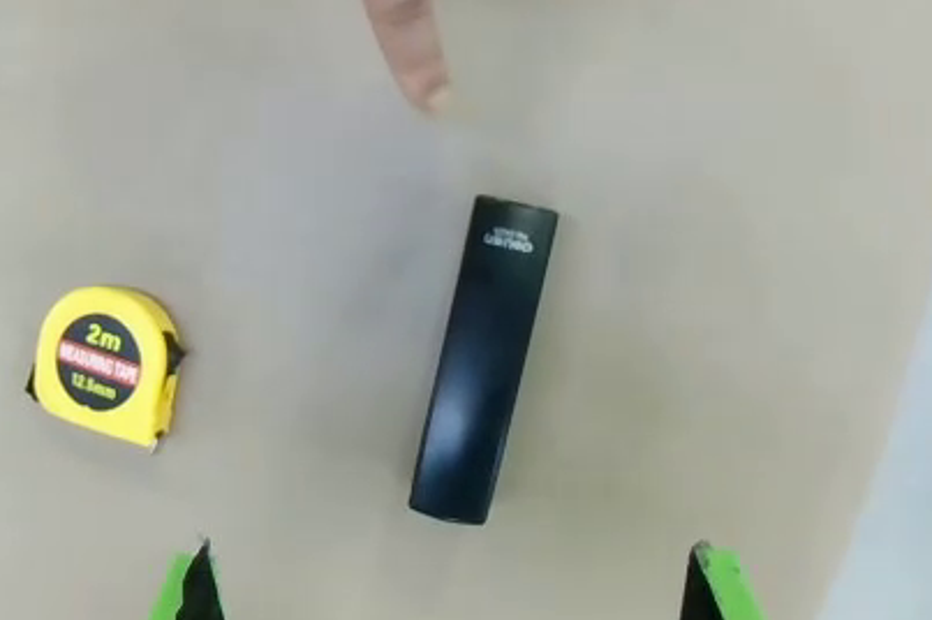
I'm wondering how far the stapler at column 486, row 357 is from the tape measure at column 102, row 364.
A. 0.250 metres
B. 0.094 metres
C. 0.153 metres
C
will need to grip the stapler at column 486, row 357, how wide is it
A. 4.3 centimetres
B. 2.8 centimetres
B
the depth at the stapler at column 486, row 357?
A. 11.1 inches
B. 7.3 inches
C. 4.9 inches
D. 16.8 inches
A
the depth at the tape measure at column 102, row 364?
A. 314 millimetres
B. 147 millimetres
A
